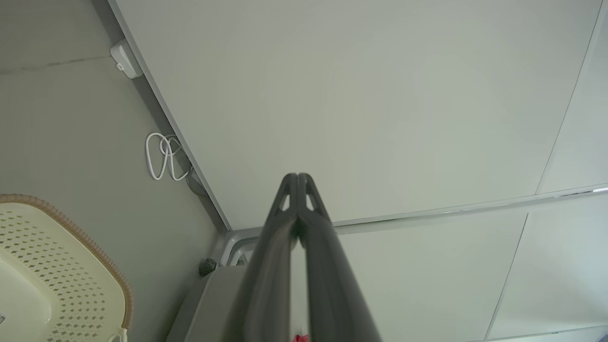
Please determine how far apart point x=501, y=249 and the basket at pixel x=57, y=265 are.
=> Between point x=501, y=249 and the basket at pixel x=57, y=265, the distance is 138.6 cm.
camera to the basket at pixel x=57, y=265 distance pls
=> The camera is separated from the basket at pixel x=57, y=265 by 36.0 cm.
Length of the straight line joining point x=480, y=309 and point x=349, y=101?
=> A straight line from point x=480, y=309 to point x=349, y=101 would be 133.8 cm long.
How far is point x=562, y=225 located from point x=201, y=204?
=> Measured in 3D, the distance from point x=562, y=225 to point x=201, y=204 is 143.9 cm.
Depth of point x=501, y=249 from the viewer?
=> Along the camera's viewing axis, point x=501, y=249 is 94.9 cm out.
camera distance: point x=101, y=170 less than point x=562, y=225?
=> yes
Guess how far point x=480, y=309 is from the lens.
=> The camera is separated from point x=480, y=309 by 117.3 cm.
